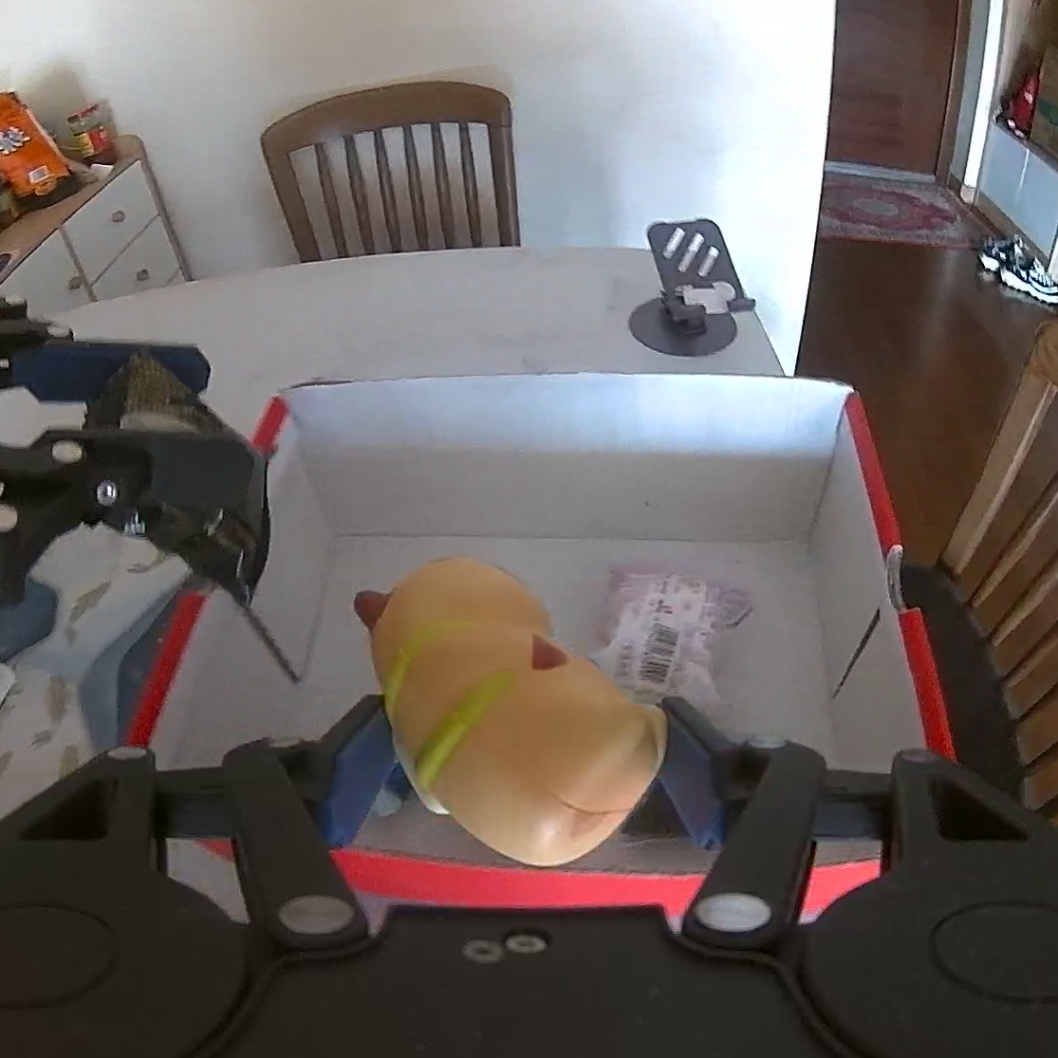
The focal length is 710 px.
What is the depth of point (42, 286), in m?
0.880
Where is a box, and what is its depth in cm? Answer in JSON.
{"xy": [745, 482], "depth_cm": 34.9}
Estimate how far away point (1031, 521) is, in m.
0.584
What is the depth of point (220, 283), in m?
0.651
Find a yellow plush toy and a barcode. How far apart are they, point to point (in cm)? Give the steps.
Yellow plush toy: at (513, 734), depth ≈ 11.7 cm
Barcode: at (661, 644), depth ≈ 28.7 cm
Offset across the image ≈ 5.8 cm
Depth offset = 28.7 − 11.7 = 17.0 cm
Total distance = √(offset across the image² + depth offset²) = √(5.8² + 17.0²) = 18.0 cm
